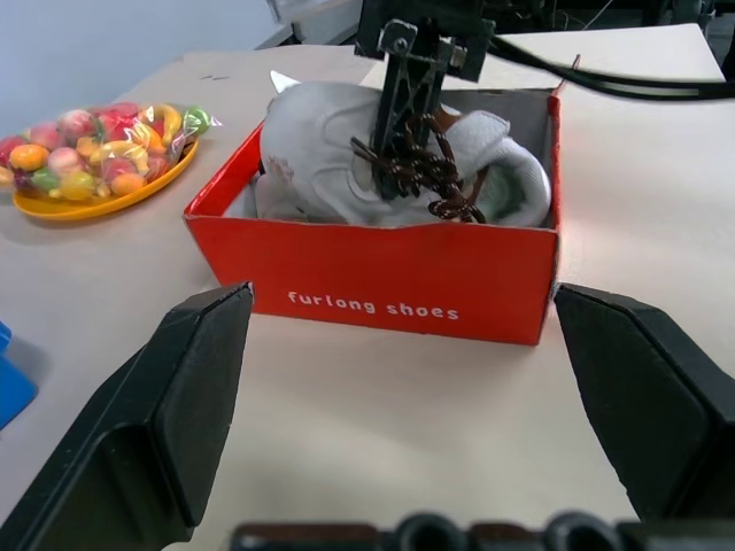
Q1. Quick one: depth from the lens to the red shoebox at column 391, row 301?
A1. It's about 24.8 cm away.

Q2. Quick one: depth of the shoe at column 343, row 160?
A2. It's about 24.3 cm away.

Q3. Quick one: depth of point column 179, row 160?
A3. It's about 45.2 cm away.

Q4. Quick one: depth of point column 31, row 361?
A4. It's about 29.8 cm away.

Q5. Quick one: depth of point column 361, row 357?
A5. It's about 26.0 cm away.

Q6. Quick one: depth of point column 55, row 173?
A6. It's about 42.3 cm away.

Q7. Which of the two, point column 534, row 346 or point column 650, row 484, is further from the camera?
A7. The more distant is point column 534, row 346.

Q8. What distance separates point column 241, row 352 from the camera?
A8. Looks like 9.5 cm.

